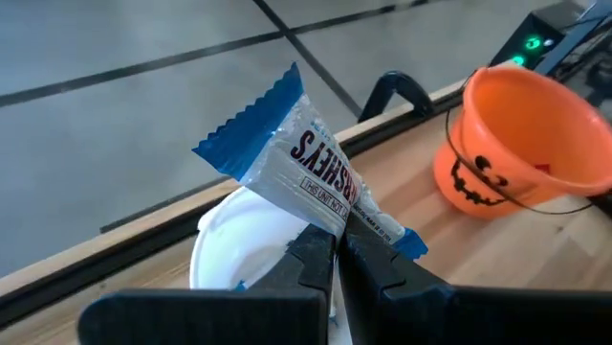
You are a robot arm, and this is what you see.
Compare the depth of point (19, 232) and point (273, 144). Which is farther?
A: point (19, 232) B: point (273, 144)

A

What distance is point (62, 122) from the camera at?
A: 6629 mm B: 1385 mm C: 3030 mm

B

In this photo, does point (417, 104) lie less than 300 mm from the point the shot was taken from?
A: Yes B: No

B

